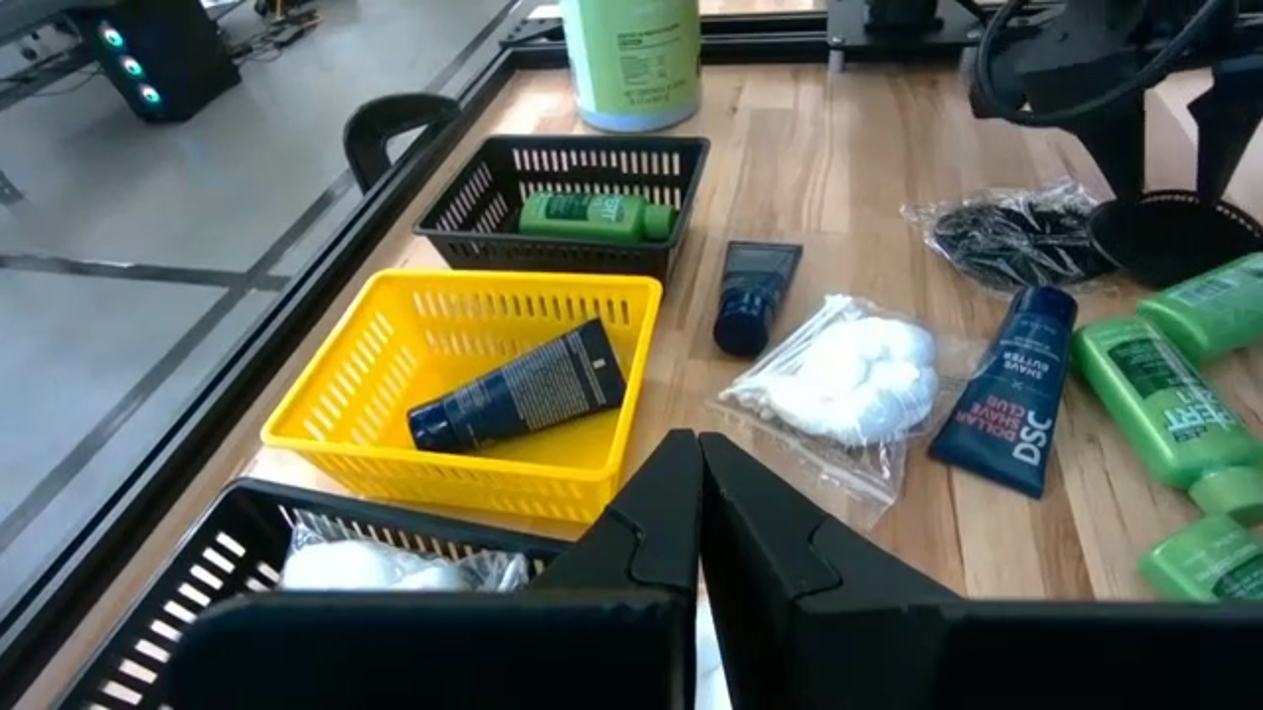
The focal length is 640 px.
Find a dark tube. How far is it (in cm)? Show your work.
Position in the image: (559, 385)
Endpoints: (500, 368), (531, 430)
Size in the image = √((531 − 500)² + (430 − 368)²) = 69 px
Real size ≈ 3.3 cm
Distance = focal length × real size / size in the image = 640 × 3.3 / 69 = 30.6 cm
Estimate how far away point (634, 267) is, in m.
0.346
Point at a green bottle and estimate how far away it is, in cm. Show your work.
Position in the image: (1194, 444)
Endpoints: (1140, 452), (1211, 390)
Size in the image = √((1211 − 1140)² + (452 − 390)²) = 94 px
Real size ≈ 3.9 cm
Distance = focal length × real size / size in the image = 640 × 3.9 / 94 = 26.6 cm
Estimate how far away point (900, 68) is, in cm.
54.7
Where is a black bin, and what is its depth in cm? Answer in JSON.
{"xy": [642, 166], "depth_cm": 41.3}
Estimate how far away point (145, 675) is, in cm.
22.1
